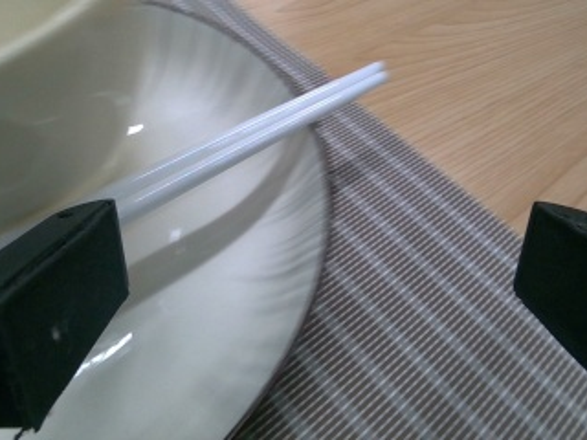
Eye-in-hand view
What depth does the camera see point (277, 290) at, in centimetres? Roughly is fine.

10

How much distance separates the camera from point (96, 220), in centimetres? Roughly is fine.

7

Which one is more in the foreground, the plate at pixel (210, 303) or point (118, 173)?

plate at pixel (210, 303)

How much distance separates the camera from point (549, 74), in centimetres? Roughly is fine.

20

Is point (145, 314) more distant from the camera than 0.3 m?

no

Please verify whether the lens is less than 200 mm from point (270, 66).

yes

